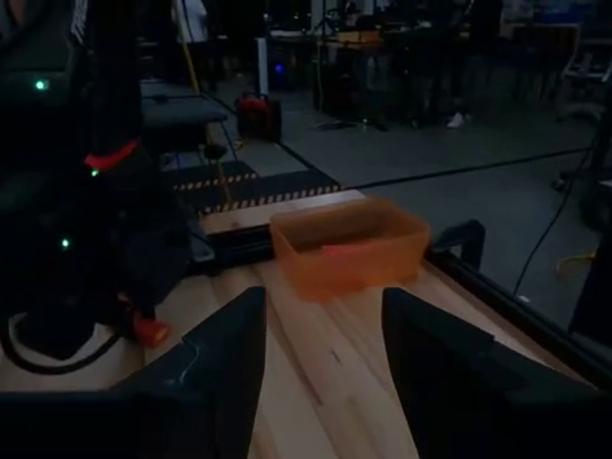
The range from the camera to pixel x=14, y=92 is 27.9 centimetres.
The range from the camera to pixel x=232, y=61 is 516.0 centimetres.
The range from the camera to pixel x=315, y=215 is 58.8 centimetres.
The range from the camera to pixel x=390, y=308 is 10.2 centimetres.
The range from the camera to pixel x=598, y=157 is 306.1 centimetres.
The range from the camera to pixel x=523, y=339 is 45.0 centimetres.
